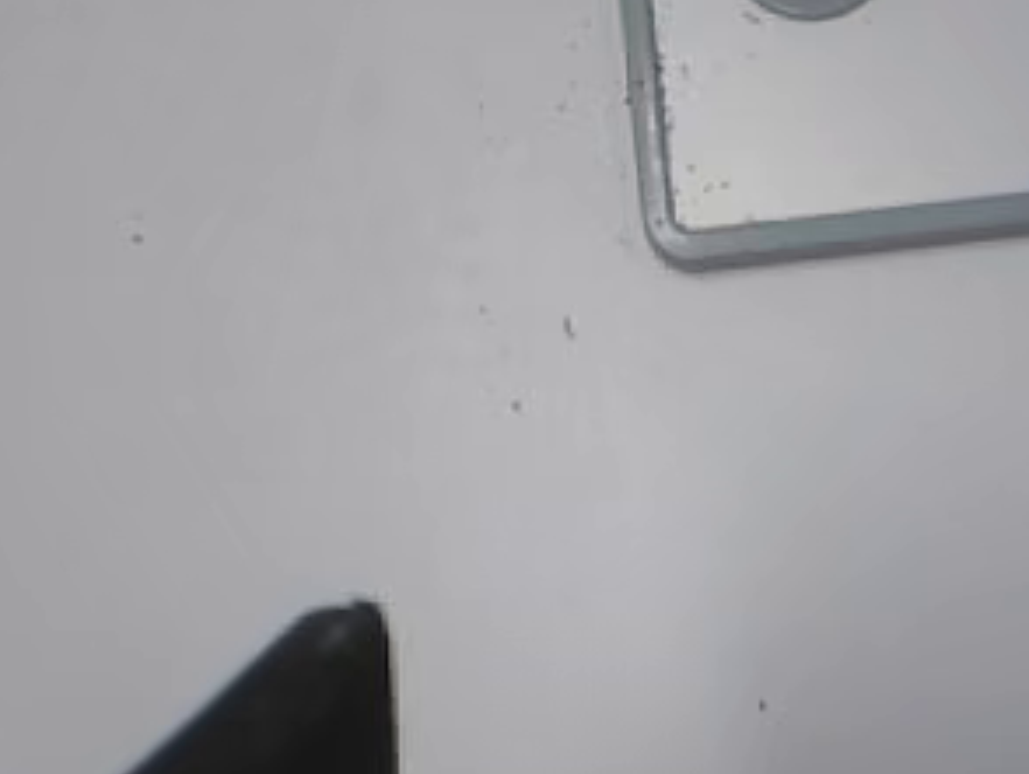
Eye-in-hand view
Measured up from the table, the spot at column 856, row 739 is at 0 mm.
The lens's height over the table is 389 mm.
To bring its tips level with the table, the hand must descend 265 mm.
